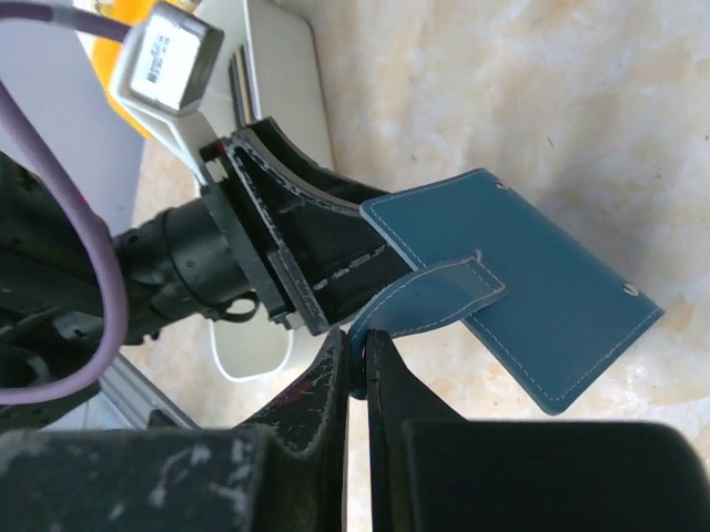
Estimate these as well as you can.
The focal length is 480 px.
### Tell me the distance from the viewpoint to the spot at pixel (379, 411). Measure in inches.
~3.3 inches

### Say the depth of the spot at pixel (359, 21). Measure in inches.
~16.4 inches

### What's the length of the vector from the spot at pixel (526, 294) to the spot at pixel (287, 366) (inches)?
~8.3 inches

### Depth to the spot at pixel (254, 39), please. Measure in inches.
~15.2 inches

